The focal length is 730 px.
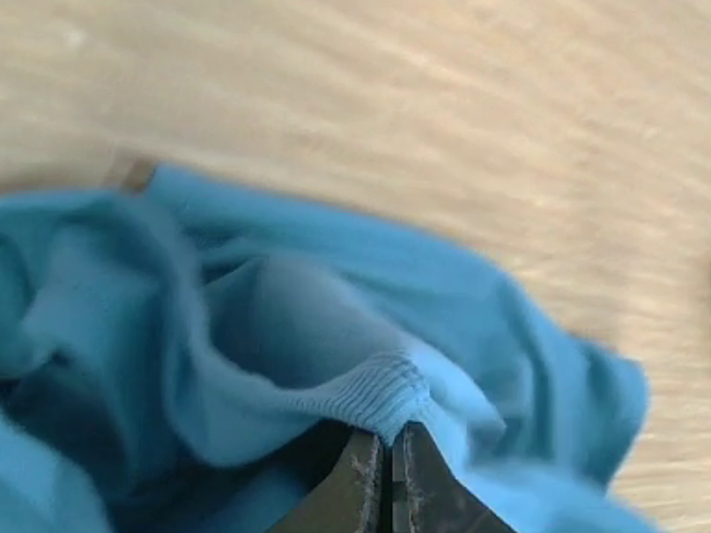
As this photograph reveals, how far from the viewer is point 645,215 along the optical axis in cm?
45.7

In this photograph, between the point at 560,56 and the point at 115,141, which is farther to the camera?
the point at 560,56

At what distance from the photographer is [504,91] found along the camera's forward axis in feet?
1.226

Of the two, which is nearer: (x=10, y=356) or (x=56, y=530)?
(x=56, y=530)

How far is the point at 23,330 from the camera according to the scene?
0.238m

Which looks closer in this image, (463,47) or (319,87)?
(319,87)

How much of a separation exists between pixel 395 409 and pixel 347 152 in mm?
202

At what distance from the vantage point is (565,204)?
411 millimetres

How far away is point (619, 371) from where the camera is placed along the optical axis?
1.396 feet

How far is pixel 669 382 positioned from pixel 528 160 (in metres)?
0.222

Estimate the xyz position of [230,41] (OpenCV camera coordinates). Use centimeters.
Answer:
(-4.7, -8.5, 29.0)

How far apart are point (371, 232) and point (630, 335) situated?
9.13 inches

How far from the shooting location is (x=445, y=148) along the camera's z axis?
356mm

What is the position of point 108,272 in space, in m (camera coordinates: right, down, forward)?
(-0.081, 0.003, 0.247)

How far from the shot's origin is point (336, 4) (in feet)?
1.027

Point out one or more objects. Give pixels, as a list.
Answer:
- cloth (186,350)

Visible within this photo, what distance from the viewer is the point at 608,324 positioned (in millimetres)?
450

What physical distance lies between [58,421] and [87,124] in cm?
10.2
